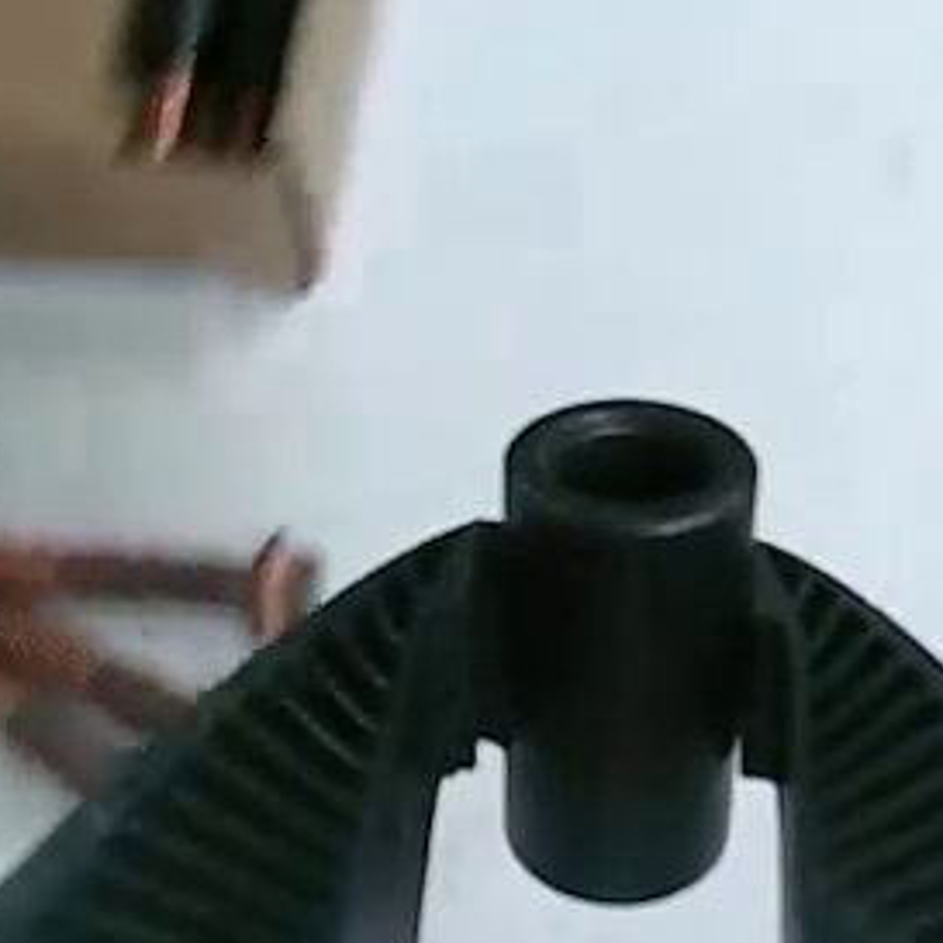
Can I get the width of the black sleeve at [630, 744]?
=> about 0.023 m
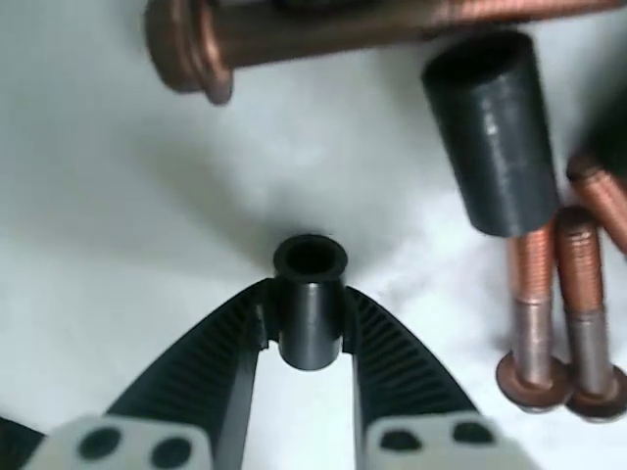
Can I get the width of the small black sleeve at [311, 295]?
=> about 0.018 m
